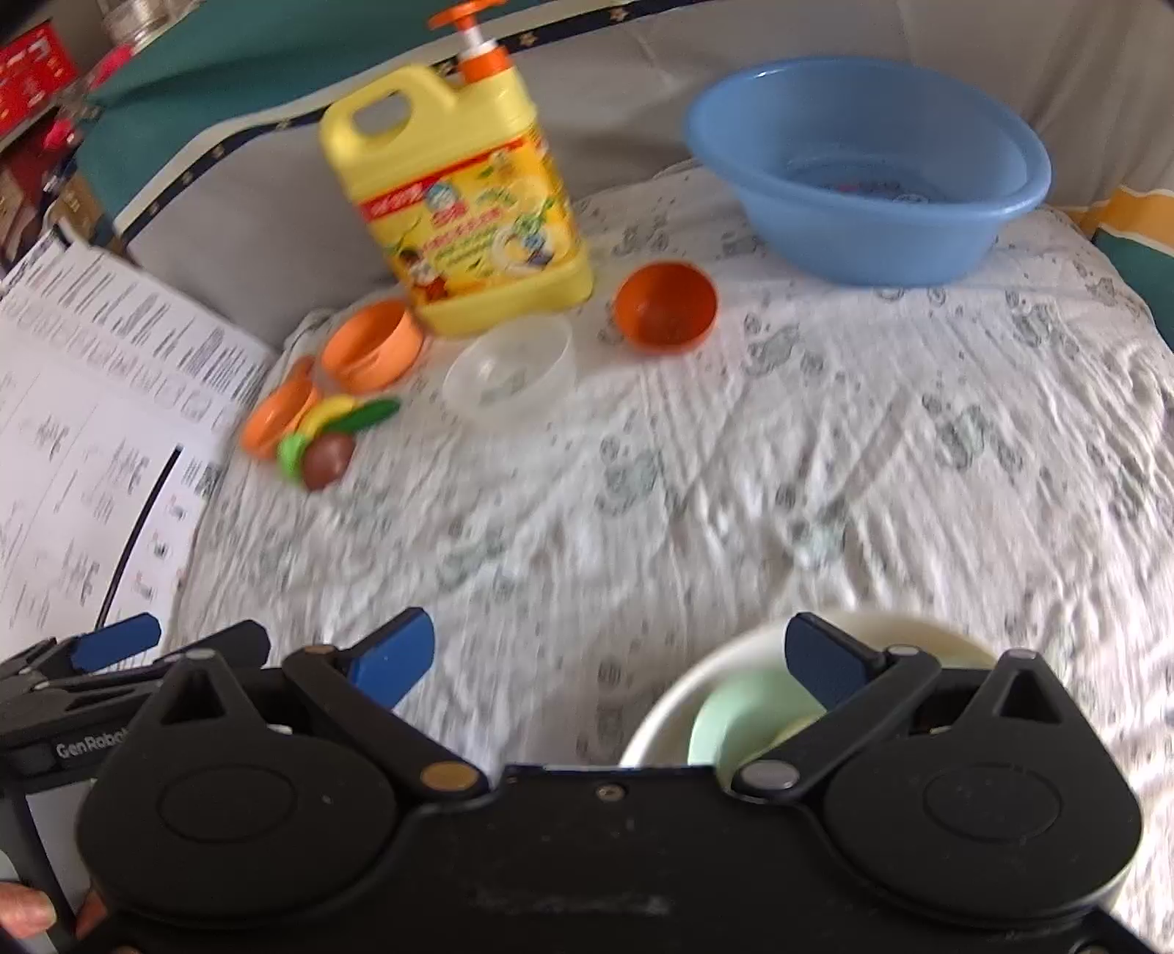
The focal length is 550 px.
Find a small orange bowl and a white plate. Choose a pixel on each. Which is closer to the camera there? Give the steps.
Small orange bowl: at (666, 306), depth: about 34.7 cm
White plate: at (662, 737), depth: about 20.6 cm
Compare the depths: 20.6 < 34.7
Closer: white plate
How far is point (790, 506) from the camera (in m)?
0.267
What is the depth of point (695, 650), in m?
0.240
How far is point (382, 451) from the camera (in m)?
0.387
